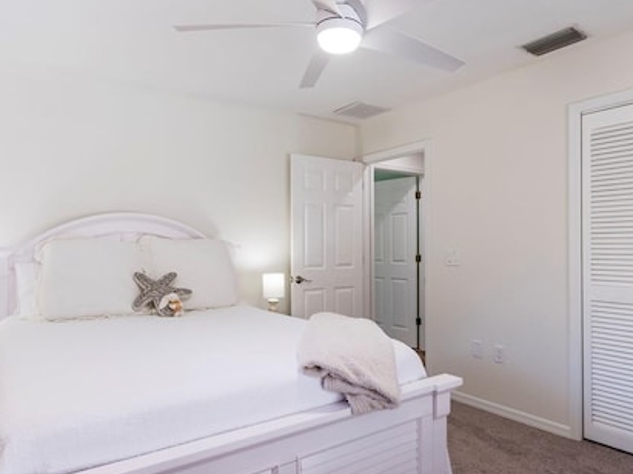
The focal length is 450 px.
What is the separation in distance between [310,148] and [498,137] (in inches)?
64.7

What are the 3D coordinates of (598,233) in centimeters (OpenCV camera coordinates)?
(168, -2, 274)

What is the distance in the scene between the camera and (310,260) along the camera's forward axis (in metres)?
3.97

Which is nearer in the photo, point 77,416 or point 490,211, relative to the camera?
point 77,416

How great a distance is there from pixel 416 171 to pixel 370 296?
5.29 feet

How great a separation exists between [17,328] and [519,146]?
126 inches

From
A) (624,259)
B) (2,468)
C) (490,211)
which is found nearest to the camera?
(2,468)

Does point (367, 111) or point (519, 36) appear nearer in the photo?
point (519, 36)

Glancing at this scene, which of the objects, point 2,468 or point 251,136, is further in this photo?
point 251,136

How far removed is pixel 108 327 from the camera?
219 cm

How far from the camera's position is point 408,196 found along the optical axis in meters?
5.21

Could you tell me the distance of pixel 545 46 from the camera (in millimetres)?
2773

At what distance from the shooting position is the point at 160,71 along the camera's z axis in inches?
120

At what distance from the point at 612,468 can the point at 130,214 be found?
3.28 meters

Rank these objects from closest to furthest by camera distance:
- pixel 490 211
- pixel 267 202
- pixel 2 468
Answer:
1. pixel 2 468
2. pixel 490 211
3. pixel 267 202

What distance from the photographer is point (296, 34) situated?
101 inches

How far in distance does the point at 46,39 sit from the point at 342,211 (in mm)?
2583

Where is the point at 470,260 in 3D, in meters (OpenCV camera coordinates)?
(1.16, 0.18, 3.43)

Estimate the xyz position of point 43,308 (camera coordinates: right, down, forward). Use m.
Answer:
(-1.48, 0.39, 2.40)

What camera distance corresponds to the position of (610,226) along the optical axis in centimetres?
268

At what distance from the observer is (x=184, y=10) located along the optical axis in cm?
226

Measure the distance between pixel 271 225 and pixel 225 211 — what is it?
0.45 m

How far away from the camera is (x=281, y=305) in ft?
12.9
